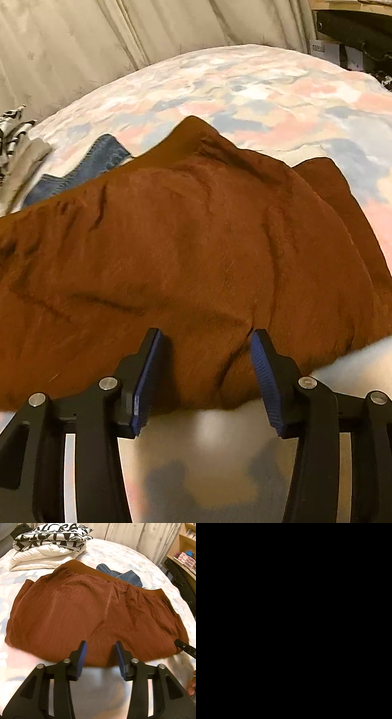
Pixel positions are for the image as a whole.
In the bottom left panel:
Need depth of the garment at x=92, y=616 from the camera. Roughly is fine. 17 centimetres
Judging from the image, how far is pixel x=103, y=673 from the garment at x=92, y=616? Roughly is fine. 10 centimetres
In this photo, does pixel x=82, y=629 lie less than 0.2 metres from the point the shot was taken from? Yes
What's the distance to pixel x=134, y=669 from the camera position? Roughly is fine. 7 centimetres
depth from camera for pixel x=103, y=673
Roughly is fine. 14 centimetres
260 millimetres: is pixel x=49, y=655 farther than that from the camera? No
